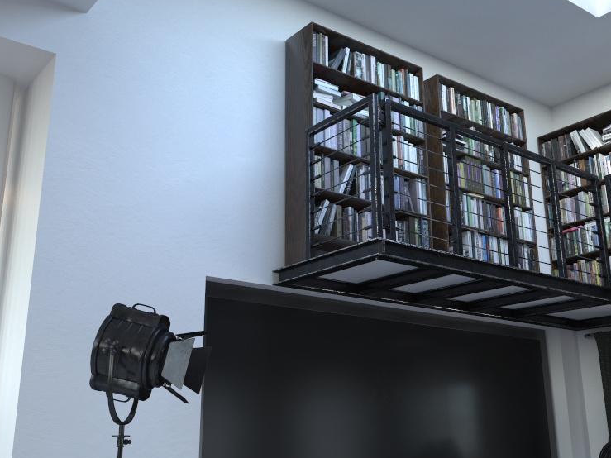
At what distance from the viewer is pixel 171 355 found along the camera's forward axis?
303 centimetres

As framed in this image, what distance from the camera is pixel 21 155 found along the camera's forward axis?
4150 mm

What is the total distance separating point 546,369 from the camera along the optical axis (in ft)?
20.1

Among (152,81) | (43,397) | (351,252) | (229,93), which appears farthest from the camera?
(229,93)

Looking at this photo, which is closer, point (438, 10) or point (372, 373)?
point (372, 373)

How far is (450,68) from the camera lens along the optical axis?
6083 mm

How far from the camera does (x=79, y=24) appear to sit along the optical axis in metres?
4.07

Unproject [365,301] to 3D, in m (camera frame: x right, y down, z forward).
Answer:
(0.41, 0.49, 4.97)

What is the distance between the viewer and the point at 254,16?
4.88 meters

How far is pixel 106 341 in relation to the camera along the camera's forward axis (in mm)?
2983

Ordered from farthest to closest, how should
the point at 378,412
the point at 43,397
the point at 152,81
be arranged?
the point at 378,412 → the point at 152,81 → the point at 43,397

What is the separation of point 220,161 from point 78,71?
967 mm

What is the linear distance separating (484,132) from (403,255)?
227cm

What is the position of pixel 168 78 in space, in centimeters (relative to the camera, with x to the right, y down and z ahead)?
(-82, -90, 435)

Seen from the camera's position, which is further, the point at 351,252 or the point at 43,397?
the point at 351,252

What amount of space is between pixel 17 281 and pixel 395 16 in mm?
3270

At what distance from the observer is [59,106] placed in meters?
3.88

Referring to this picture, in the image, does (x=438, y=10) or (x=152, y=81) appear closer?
(x=152, y=81)

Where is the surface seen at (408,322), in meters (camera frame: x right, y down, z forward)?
(0.73, 0.67, 5.27)

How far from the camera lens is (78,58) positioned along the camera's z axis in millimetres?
4013

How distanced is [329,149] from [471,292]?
1.30 meters

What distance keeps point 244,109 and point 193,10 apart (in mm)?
694

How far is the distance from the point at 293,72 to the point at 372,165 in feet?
4.07
